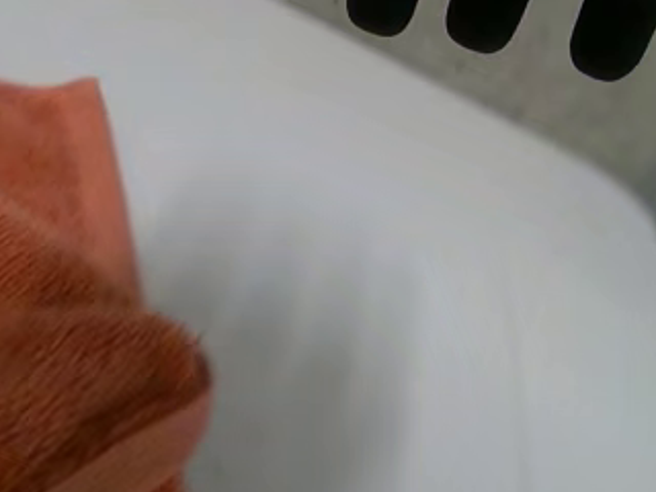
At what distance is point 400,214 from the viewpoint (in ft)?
1.196

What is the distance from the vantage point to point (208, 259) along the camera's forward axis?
27.3 cm

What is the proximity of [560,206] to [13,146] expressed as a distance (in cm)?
31.2

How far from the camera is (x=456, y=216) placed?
0.388m

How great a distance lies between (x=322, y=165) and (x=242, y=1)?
0.182 meters

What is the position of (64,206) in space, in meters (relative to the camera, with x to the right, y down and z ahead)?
(-0.083, -0.013, 0.250)

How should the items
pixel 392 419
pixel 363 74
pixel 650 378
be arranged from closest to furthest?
1. pixel 392 419
2. pixel 650 378
3. pixel 363 74

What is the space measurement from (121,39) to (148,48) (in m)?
0.014

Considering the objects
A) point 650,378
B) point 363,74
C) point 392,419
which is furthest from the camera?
point 363,74

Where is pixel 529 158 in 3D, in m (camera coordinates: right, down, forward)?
(0.124, -0.054, 0.501)

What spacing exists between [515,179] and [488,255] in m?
0.108

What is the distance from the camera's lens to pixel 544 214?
44.1cm

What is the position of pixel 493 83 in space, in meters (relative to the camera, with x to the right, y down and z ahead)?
(0.116, -0.115, 0.571)

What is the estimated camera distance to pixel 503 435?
273mm

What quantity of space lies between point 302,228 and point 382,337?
57mm

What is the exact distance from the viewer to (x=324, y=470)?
0.741ft

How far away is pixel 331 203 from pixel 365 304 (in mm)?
62

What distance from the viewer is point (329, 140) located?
39.2cm

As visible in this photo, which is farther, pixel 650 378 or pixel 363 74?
pixel 363 74

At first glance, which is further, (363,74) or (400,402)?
(363,74)

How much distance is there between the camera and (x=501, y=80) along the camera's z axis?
570 millimetres

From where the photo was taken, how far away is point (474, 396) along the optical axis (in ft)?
0.927

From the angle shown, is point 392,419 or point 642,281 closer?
point 392,419
